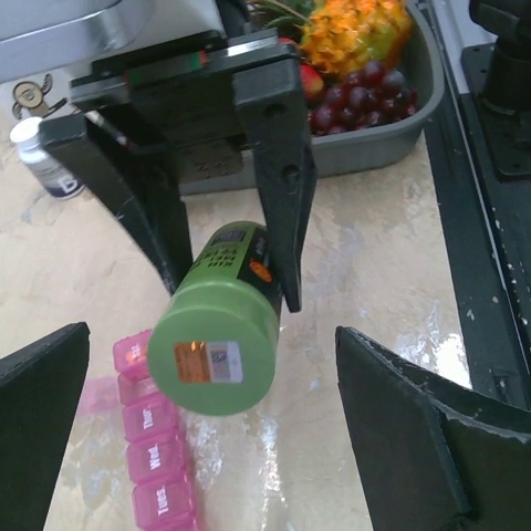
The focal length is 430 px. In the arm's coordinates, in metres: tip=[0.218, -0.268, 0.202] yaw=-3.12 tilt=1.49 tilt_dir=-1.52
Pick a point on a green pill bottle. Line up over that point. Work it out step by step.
Green pill bottle: at (211, 353)
Spot straight below the gripper: (220, 353)
Gap right in the picture ≈ -0.004 m
Gap up in the picture ≈ 0.001 m
Picture right, in the arm's axes = (cos(yaw), sin(yaw)) = (cos(-3.12), sin(-3.12)) = (-1.000, -0.022)
Picture up, in the arm's axes = (-sin(yaw), cos(yaw)) = (0.022, -1.000)
Move = gap right × picture right + gap up × picture up = -0.004 × (-1.000, -0.022) + 0.001 × (0.022, -1.000) = (0.004, -0.001) m
New position = tip + move = (0.218, -0.268) + (0.004, -0.001) = (0.222, -0.269) m
Length of the move = √(0.004² + (-0.001)²) = 0.004 m
Lined up to begin with (within 0.02 m)? 0.004 < 0.02, so yes
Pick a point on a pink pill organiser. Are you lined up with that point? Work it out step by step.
Pink pill organiser: at (157, 453)
Spot straight below the gripper: (220, 353)
Gap right in the picture ≈ -0.093 m
Gap up in the picture ≈ 0.006 m, after correcting for the viewing angle (in raw pixels, the point is below the landing spot)
Picture right, in the arm's axes = (cos(yaw), sin(yaw)) = (cos(-3.12), sin(-3.12)) = (-1.000, -0.022)
Picture up, in the arm's axes = (-sin(yaw), cos(yaw)) = (0.022, -1.000)
Move = gap right × picture right + gap up × picture up = -0.093 × (-1.000, -0.022) + 0.006 × (0.022, -1.000) = (0.093, -0.004) m
New position = tip + move = (0.218, -0.268) + (0.093, -0.004) = (0.311, -0.272) m
Length of the move = √(0.093² + (-0.004)²) = 0.093 m
Lined up (within 0.02 m)? 0.093 ≥ 0.02, so no
